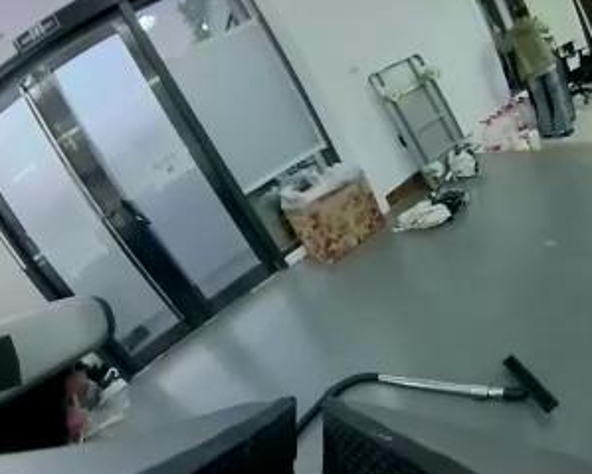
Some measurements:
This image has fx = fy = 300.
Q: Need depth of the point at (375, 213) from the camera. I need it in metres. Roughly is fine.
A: ~2.27 metres.
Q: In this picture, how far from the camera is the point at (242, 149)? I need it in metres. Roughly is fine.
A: ~2.34 metres.
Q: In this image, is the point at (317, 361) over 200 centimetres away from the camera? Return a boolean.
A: False
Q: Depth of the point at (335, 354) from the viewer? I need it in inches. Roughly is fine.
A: ~53 inches.
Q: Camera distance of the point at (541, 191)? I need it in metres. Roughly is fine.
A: ~1.57 metres.
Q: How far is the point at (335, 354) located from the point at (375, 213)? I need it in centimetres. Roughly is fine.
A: ~125 centimetres.
